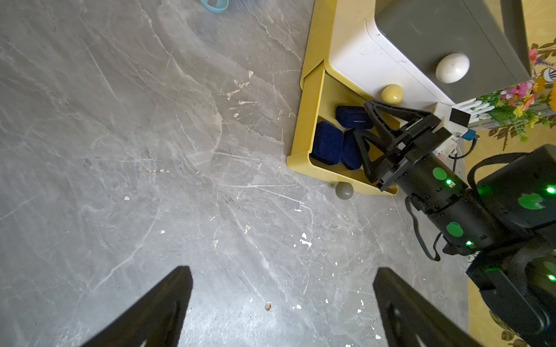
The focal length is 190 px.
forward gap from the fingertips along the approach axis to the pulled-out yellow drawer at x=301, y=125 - 23.3 centimeters
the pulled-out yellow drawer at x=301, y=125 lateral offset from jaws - 3.3 centimeters to the right
